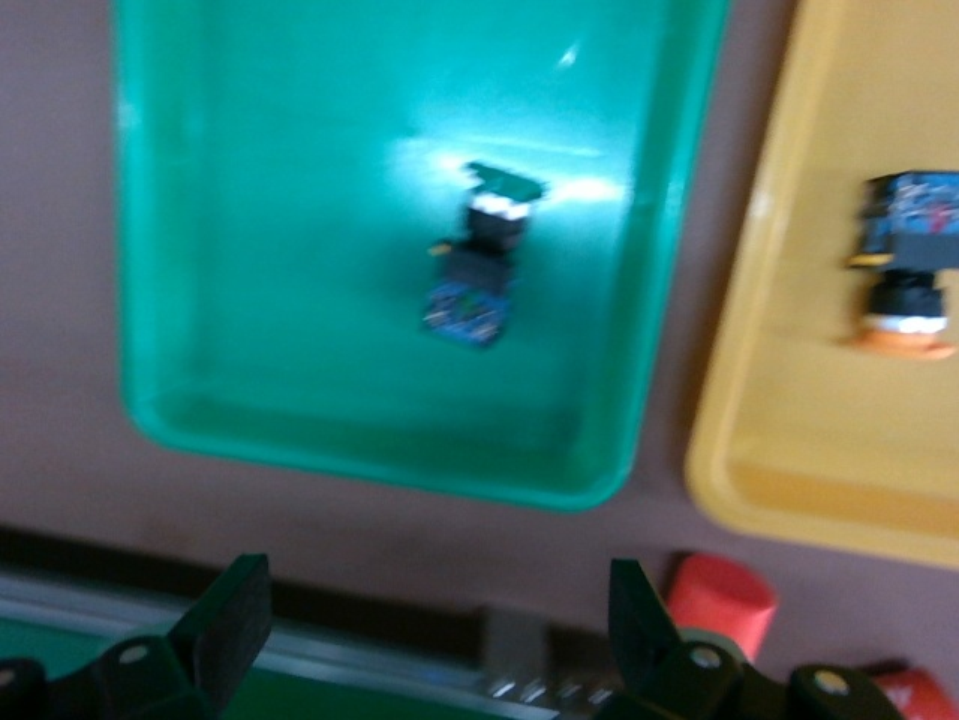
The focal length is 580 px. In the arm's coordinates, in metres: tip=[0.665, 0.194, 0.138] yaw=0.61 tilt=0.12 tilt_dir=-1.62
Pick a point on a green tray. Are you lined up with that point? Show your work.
Green tray: pixel (301, 134)
Spot straight below the gripper: (479, 420)
Error right in the picture ~ -0.083 m
Error up in the picture ~ 0.141 m
Picture right, in the arm's axes = (cos(yaw), sin(yaw)) = (cos(0.61), sin(0.61)) = (0.820, 0.573)
Picture up, in the arm's axes = (-sin(yaw), cos(yaw)) = (-0.573, 0.820)
Move = error right * picture right + error up * picture up = -0.083 * (0.820, 0.573) + 0.141 * (-0.573, 0.820) = (-0.149, 0.068) m
Target = tip + move = (0.665, 0.194) + (-0.149, 0.068) = (0.516, 0.262) m
Distance to move = sqrt((-0.149)**2 + 0.068**2) = 0.164 m
Lined up (within 0.02 m)? 0.164 >= 0.02, so no
